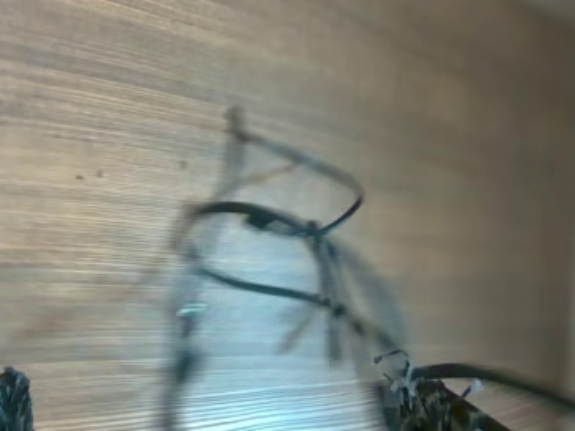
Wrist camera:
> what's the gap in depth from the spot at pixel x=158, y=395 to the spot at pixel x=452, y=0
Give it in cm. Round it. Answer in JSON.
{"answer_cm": 23}
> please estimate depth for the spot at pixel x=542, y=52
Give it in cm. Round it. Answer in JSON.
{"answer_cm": 79}
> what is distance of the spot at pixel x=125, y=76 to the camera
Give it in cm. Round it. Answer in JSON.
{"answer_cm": 42}
